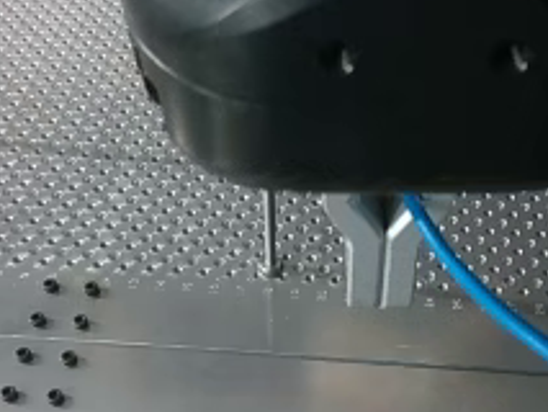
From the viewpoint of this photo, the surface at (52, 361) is 53.7 cm away.
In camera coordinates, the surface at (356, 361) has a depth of 53.2 cm.
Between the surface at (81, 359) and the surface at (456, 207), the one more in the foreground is the surface at (81, 359).
